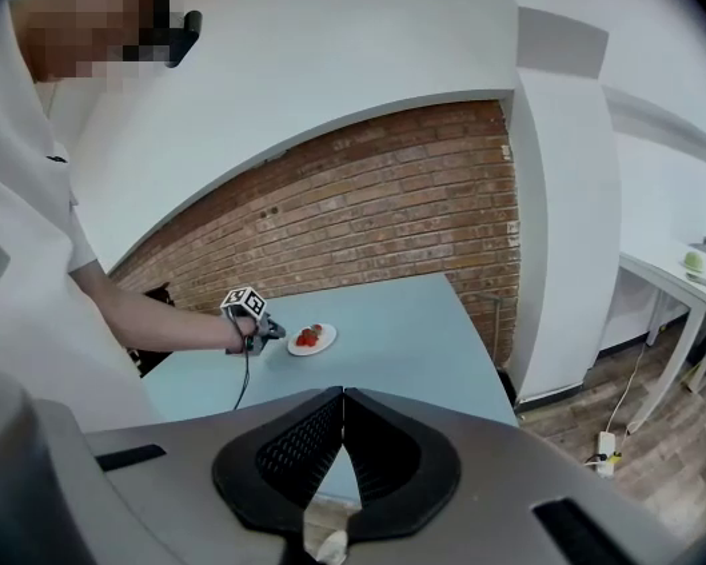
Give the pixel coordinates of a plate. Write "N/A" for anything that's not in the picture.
(x=326, y=338)
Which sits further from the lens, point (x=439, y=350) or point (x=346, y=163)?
Point (x=346, y=163)
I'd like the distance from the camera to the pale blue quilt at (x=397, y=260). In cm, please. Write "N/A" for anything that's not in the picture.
N/A
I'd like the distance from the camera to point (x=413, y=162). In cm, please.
About 70 cm
